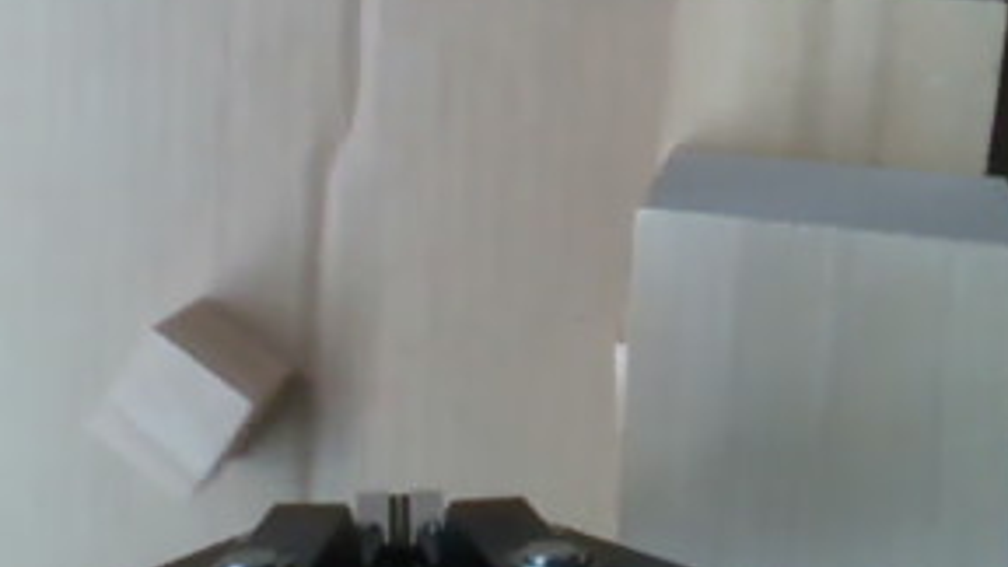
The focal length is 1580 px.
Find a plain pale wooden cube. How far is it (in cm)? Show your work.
Position in the image: (201, 376)
Edges: (136, 462), (242, 328)
Span in pixels = sqrt((242 - 136)^2 + (462 - 328)^2) = 171 px
Real span ≈ 4.0 cm
Distance from the camera = focal length * real span / span in pixels = 1580 * 4.0 / 171 = 37.0 cm
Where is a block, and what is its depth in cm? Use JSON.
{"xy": [831, 330], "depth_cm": 23.8}
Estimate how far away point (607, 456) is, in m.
0.37
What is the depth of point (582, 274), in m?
0.37
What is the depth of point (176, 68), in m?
0.39
